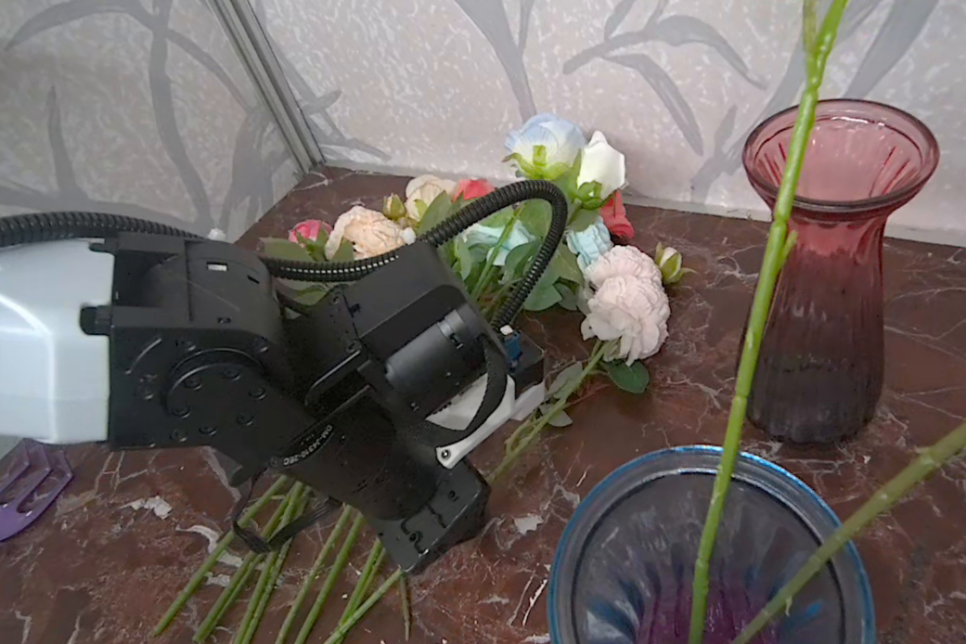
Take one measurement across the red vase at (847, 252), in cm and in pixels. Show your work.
Real size ≈ 21.7 cm
Edges: (801, 441), (884, 104)
Size in the image = √((884 − 801)² + (441 − 104)²) = 347 px
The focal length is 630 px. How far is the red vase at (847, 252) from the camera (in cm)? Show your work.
Distance = focal length × real size / size in the image = 630 × 21.7 / 347 = 39.4 cm
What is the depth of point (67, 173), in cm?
69.7
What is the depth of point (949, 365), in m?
0.496
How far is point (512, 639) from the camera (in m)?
0.420
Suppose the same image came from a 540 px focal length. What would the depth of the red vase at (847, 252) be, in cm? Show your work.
Distance = focal length × real size / size in the image = 540 × 21.7 / 347 = 33.8 cm
